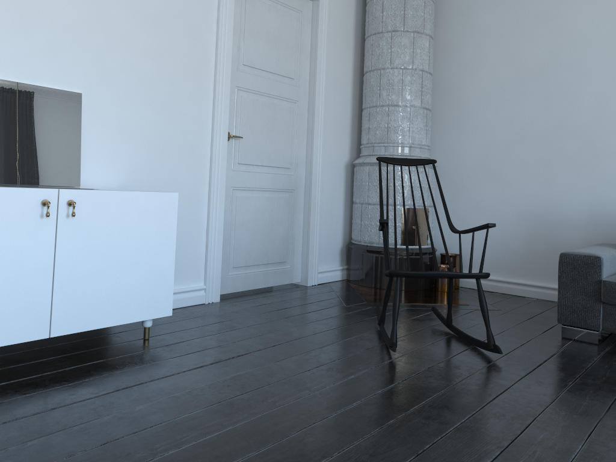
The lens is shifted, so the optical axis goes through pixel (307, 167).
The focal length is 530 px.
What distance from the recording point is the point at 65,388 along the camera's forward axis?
1.95 meters

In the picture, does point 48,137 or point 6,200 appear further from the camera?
point 48,137

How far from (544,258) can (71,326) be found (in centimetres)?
342

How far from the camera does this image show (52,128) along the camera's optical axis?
8.88 ft

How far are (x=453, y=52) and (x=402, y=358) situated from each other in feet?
10.1

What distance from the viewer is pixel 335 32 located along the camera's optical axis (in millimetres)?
4580

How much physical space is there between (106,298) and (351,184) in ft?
9.05

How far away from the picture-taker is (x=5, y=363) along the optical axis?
2201 millimetres

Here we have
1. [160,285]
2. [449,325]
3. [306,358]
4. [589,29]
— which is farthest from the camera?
[589,29]

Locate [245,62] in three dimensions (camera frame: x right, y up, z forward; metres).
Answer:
(-0.45, 0.76, 3.84)

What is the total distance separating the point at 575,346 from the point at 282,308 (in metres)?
1.70

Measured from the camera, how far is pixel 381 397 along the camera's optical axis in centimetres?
200

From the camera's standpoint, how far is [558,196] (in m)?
4.10

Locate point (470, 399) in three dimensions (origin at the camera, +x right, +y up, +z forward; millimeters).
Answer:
(618, -881, 2011)

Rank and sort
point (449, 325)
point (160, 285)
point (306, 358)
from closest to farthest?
point (306, 358)
point (160, 285)
point (449, 325)

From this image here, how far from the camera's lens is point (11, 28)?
8.47 feet

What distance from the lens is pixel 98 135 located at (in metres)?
2.92

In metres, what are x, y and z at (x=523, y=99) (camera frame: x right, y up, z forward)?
(1.76, 0.56, 4.32)

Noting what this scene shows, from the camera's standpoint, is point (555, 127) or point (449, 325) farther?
point (555, 127)

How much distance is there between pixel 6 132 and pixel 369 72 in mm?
2913

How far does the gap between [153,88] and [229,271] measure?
4.53ft

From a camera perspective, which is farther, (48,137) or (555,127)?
(555,127)

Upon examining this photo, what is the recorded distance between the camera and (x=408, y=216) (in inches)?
170
